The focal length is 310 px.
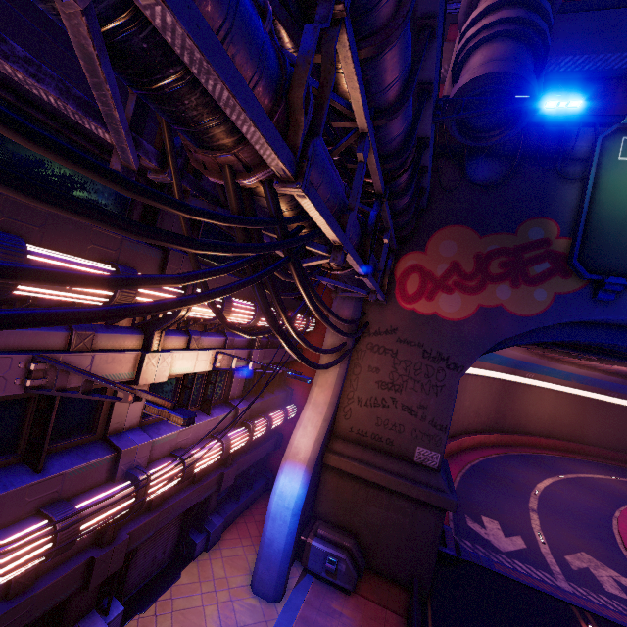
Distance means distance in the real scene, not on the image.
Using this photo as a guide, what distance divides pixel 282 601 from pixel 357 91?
1422 centimetres

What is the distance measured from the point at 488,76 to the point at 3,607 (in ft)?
54.9

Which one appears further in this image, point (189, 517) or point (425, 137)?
point (189, 517)

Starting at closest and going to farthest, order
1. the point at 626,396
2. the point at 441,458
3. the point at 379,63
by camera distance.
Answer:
1. the point at 379,63
2. the point at 441,458
3. the point at 626,396

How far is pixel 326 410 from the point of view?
11969 millimetres

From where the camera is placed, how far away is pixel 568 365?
123 feet

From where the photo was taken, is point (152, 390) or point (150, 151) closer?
point (150, 151)

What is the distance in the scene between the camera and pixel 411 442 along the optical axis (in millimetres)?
12992

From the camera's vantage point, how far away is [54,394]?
492cm

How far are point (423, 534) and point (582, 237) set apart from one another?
1255 cm

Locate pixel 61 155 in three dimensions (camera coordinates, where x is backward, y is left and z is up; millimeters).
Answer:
(-1879, 1512, 948)

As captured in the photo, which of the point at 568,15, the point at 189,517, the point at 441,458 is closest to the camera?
the point at 189,517

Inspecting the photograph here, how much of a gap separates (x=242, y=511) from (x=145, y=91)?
52.5 ft

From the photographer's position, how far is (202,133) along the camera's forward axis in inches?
126

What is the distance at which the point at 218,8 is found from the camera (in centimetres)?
237

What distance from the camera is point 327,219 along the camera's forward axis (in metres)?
4.70

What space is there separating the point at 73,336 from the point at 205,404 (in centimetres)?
572

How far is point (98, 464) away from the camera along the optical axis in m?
6.75

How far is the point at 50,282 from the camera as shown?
6.88 feet

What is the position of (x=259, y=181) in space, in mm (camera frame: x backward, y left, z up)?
(-4035, 700, 1696)

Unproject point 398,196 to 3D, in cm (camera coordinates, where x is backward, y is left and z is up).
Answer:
(-916, -248, 342)

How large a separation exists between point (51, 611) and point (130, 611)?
9.28ft

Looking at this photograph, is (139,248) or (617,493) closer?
(139,248)
